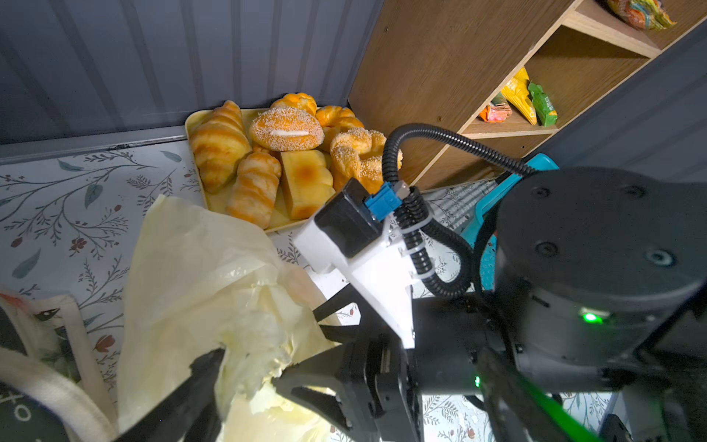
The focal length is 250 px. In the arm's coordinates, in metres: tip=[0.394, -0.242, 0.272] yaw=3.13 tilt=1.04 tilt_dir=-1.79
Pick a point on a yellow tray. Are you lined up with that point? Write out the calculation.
Yellow tray: at (214, 200)
Spot straight below the gripper: (313, 371)
Gap right in the image ≈ -0.121 m
Gap up in the image ≈ 0.205 m
Image right, in the arm's axes = (cos(yaw), sin(yaw)) = (cos(3.13), sin(3.13)) = (-1.000, 0.012)
Image up, in the arm's axes = (-sin(yaw), cos(yaw)) = (-0.012, -1.000)
Move = gap right · image right + gap up · image up = -0.121 · (-1.000, 0.012) + 0.205 · (-0.012, -1.000) = (0.119, -0.206) m
New position = tip + move = (0.394, -0.242) + (0.119, -0.206) = (0.513, -0.448) m
Length of the move = √(0.119² + (-0.206)²) = 0.238 m
Lined up (within 0.02 m)? 0.238 ≥ 0.02, so no
